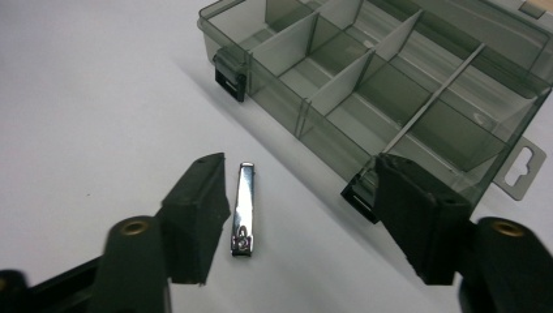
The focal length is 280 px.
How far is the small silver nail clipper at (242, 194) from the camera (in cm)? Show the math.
Physical span ≈ 5.5 cm
Opposite edges: (241, 254), (244, 163)
Span in pixels = √((244 − 241)² + (254 − 163)²) = 91 px
Depth = focal length × physical span ÷ span in pixels = 280 × 5.5 ÷ 91 = 16.9 cm
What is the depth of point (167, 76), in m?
0.211
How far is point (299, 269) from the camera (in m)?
0.156
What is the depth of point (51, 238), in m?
0.153
